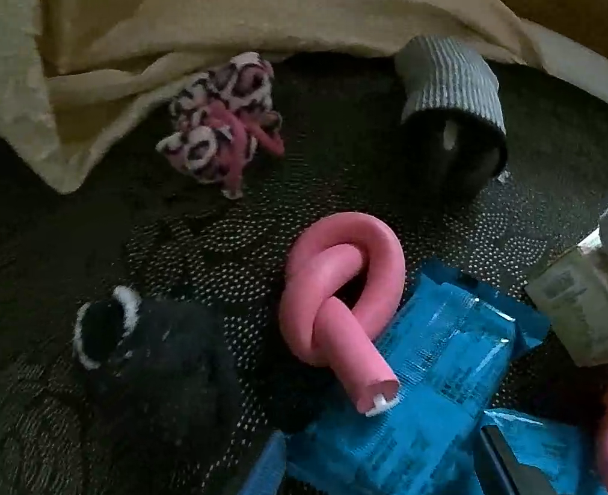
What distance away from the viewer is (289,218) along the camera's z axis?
0.556 ft

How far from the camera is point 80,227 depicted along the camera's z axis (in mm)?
169

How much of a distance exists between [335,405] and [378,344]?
0.086 ft

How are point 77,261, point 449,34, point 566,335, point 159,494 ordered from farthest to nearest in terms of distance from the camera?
point 449,34
point 77,261
point 566,335
point 159,494

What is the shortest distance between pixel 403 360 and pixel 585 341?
0.308 ft

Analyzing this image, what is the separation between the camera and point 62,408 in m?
0.125

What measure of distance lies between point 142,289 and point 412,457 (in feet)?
0.418

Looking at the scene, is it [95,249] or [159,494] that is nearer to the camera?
[159,494]

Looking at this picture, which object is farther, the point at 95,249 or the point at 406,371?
the point at 95,249

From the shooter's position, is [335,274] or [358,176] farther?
[358,176]

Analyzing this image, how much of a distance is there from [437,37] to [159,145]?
15.5 cm

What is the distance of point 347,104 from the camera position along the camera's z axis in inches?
8.34

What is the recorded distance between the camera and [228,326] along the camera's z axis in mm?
144

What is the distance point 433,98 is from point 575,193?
125 mm

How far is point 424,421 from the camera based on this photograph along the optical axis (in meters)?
0.099

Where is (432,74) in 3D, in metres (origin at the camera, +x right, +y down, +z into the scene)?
(0.056, -0.087, 0.158)

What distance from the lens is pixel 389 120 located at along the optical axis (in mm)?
207

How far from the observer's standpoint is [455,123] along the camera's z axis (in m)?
0.149

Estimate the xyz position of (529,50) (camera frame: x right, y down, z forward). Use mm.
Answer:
(184, -193, 257)

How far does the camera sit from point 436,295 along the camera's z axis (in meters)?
0.128

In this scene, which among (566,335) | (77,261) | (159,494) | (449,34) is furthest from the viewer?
(449,34)

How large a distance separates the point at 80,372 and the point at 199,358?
78mm

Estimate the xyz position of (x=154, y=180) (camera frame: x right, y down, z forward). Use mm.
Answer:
(-78, -38, 181)
